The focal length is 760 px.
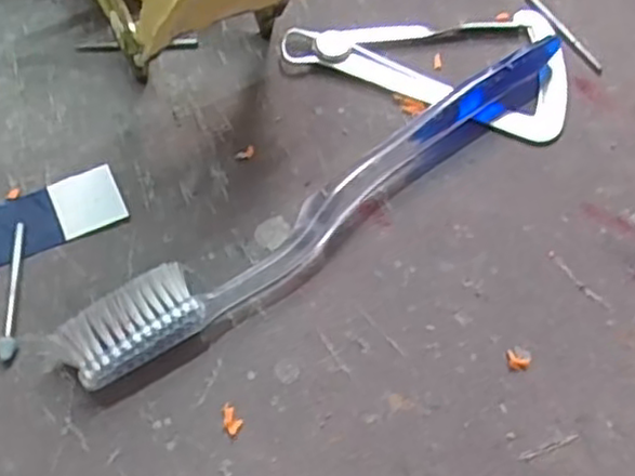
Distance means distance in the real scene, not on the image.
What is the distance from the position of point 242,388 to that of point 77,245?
6.5 cm

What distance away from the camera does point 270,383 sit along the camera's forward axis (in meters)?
0.202

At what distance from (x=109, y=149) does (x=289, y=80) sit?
0.065 metres

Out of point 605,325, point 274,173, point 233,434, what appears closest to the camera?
point 233,434

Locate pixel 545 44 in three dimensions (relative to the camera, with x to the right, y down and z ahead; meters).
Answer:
(0.078, -0.066, 0.259)

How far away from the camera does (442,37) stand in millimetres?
276

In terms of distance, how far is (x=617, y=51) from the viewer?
0.279m

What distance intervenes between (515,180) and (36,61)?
0.165 metres

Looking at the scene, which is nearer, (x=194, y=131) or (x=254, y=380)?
(x=254, y=380)

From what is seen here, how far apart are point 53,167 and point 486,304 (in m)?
0.137

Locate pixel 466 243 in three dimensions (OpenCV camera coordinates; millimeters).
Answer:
(45, 2, 229)

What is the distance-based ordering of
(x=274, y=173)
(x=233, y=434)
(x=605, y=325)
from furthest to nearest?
(x=274, y=173), (x=605, y=325), (x=233, y=434)

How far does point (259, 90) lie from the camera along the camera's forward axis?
257 mm

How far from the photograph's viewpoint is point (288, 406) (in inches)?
7.81

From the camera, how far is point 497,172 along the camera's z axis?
0.802 ft

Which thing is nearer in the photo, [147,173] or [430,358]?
[430,358]

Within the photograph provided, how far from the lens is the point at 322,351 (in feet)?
0.680

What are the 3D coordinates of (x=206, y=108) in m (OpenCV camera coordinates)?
(-0.037, -0.043, 0.251)

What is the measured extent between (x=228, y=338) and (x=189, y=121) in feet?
0.257

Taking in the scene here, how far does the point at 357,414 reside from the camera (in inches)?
7.79

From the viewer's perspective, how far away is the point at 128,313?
0.649 feet

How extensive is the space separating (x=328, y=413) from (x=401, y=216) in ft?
0.219
